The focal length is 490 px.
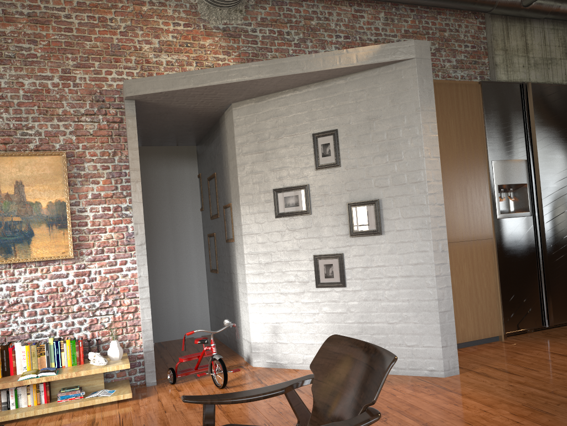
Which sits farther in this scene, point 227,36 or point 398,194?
point 227,36

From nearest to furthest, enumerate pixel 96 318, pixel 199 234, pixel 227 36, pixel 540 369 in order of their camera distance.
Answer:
pixel 540 369 → pixel 96 318 → pixel 227 36 → pixel 199 234

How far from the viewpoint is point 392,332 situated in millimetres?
4707

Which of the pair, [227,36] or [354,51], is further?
[227,36]

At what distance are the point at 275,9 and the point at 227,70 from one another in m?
1.55

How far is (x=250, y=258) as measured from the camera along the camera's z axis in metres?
5.45

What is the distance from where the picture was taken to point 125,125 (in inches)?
204

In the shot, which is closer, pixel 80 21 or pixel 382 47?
pixel 382 47

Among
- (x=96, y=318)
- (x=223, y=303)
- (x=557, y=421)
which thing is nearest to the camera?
(x=557, y=421)

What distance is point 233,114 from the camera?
551 cm

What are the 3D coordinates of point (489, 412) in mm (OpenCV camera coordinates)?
(1504, 1336, 3578)

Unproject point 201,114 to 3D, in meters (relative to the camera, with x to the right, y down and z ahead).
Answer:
(-0.99, -1.37, 5.91)

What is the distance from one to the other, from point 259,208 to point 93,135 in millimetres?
1876

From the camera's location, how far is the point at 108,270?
5.06 m

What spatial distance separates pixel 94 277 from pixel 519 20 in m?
6.68

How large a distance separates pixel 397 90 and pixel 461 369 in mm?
2722

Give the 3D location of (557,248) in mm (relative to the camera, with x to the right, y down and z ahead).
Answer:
(3358, 243, 6008)

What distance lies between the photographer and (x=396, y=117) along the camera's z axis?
4647 mm

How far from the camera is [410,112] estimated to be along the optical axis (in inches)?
181

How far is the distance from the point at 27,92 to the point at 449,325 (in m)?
4.67

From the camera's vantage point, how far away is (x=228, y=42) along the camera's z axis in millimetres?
5639

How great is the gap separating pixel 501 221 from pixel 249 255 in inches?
116

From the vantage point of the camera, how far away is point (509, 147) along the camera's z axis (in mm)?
5819
